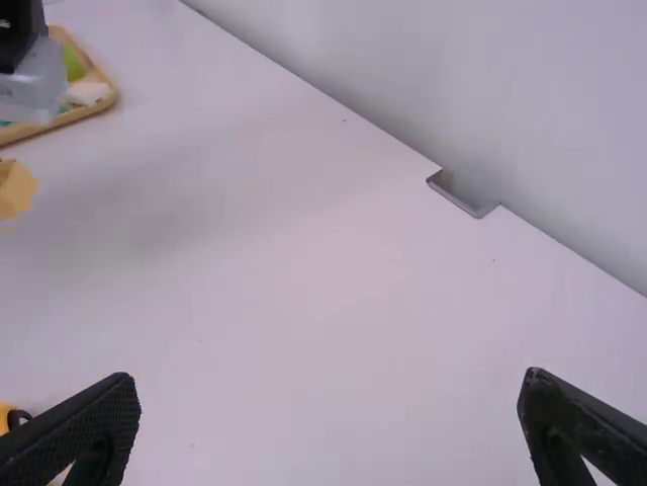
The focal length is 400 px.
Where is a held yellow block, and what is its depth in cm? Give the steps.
Location: (15, 190)
Opposite edges: (19, 162), (19, 215)
Span in the image = 215 - 162 = 53 px
Actual span: about 3.4 cm
Depth = focal length * actual span / span in the image = 400 * 3.4 / 53 = 25.7 cm
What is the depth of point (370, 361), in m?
0.26
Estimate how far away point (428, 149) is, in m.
0.42
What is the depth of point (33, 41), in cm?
18.7
